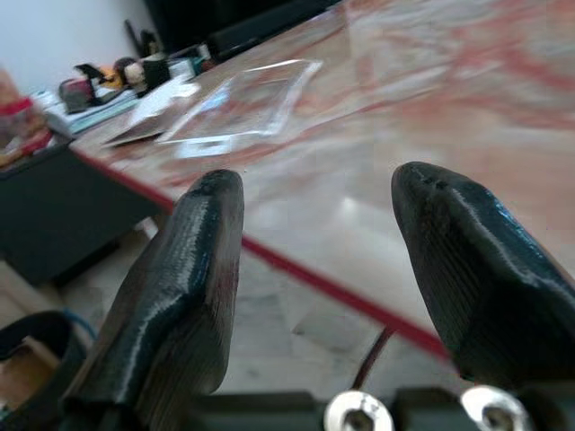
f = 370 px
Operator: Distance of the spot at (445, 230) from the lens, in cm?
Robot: About 6.9 cm from the camera.
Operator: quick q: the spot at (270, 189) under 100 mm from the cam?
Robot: no
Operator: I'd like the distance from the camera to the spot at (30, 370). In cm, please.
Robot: I'd say 86.1 cm.
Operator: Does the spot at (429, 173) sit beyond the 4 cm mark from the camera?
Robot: yes
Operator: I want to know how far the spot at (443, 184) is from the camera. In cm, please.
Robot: 7.4 cm.
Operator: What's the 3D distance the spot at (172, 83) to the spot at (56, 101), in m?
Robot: Roughly 1.066 m in a straight line.
